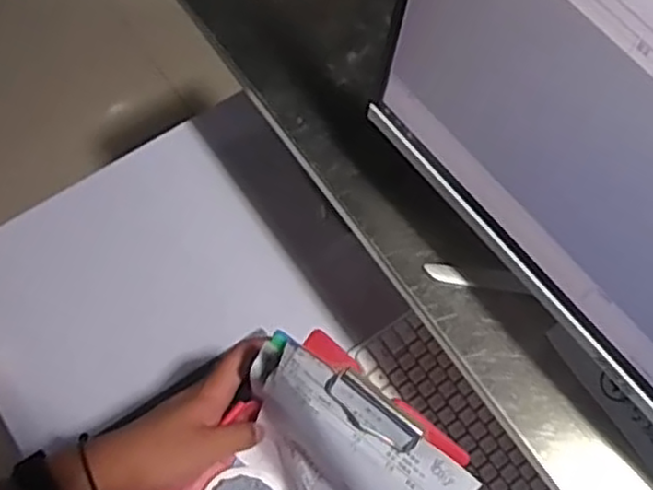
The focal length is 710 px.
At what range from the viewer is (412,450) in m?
0.428

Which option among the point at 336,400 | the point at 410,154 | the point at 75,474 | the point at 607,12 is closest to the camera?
the point at 607,12

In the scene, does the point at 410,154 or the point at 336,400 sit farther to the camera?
the point at 410,154

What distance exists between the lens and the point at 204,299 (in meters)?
0.862

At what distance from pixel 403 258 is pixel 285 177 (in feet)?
0.974

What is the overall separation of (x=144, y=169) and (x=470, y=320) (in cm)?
47.5

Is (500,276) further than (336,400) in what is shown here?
Yes

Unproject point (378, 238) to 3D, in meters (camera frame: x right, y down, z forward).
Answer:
(0.046, -0.006, 0.613)

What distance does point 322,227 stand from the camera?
2.783 ft

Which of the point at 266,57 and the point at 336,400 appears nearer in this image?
the point at 336,400

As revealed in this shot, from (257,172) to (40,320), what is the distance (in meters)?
0.308

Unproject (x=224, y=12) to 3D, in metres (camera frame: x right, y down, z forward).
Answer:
(-0.097, -0.221, 0.698)

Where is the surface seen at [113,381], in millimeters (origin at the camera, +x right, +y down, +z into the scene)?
(-249, 161, 842)

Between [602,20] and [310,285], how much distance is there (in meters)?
0.541

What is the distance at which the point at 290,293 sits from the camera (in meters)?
0.843

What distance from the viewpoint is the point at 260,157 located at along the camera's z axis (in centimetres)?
86.9

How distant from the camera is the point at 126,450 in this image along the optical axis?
0.498 metres

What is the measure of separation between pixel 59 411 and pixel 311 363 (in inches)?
19.94

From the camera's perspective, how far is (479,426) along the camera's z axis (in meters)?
0.750

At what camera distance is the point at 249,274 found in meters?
0.858

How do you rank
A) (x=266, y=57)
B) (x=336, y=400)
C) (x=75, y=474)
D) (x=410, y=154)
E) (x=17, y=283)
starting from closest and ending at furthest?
1. (x=336, y=400)
2. (x=75, y=474)
3. (x=410, y=154)
4. (x=266, y=57)
5. (x=17, y=283)

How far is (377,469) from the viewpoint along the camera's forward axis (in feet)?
1.444

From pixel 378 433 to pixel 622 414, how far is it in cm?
24.1
